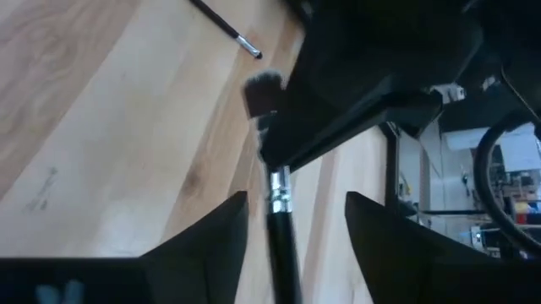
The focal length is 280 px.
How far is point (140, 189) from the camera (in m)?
0.190
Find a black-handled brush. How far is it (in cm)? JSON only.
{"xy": [224, 26], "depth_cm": 27.4}
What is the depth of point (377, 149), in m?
0.549
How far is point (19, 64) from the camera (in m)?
0.151
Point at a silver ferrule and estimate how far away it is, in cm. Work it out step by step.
Location: (279, 185)
Edges: (277, 169), (280, 212)
Size in the image = sqrt((280 - 277)**2 + (212 - 169)**2) = 43 px
Physical size ~ 1.6 cm
Distance from the camera = focal length * physical size / size in the image = 280 * 1.6 / 43 = 10.4 cm
